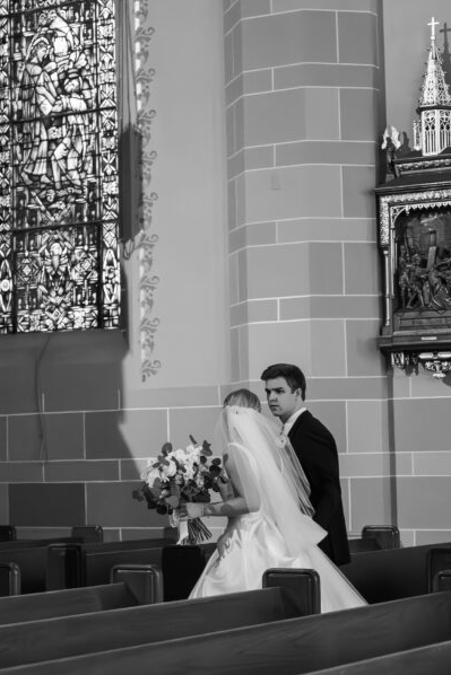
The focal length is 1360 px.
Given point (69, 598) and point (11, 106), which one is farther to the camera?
point (11, 106)

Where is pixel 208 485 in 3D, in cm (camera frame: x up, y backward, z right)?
(-62, -571, -7)

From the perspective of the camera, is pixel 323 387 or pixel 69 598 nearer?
pixel 69 598

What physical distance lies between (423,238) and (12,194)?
367 cm

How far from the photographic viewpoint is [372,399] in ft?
28.9

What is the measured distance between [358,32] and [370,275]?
5.42 ft

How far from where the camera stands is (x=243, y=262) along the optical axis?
9.07 m

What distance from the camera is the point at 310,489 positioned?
19.9 feet

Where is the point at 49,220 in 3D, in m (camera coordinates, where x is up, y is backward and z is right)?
(0.93, -10.73, -1.40)

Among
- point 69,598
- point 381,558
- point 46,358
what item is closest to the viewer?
point 69,598

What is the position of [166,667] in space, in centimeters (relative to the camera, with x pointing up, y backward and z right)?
(-77, -316, -14)

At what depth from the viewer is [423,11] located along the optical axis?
902 cm

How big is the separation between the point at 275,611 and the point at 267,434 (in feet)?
4.96

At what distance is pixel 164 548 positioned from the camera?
19.9 feet

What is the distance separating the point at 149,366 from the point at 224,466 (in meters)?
3.96

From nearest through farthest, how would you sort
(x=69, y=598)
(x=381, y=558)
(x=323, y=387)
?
(x=69, y=598)
(x=381, y=558)
(x=323, y=387)

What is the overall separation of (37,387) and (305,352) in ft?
8.09

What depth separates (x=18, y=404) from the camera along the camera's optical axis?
10310 millimetres

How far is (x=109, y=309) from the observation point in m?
10.4

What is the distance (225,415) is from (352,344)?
3204mm

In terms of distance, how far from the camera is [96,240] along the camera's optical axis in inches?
415

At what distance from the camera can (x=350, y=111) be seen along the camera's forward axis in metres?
9.01
